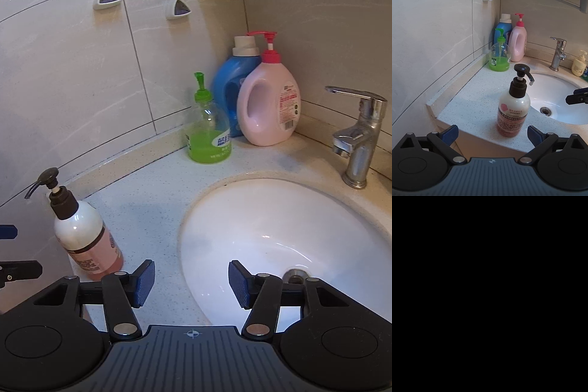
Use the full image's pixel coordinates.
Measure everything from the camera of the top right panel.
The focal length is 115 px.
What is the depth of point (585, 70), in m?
0.44
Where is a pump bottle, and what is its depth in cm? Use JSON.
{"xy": [513, 110], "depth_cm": 18.0}
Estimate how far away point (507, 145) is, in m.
0.23
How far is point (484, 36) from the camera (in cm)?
42.8
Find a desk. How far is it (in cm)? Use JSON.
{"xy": [477, 94], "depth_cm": 33.6}
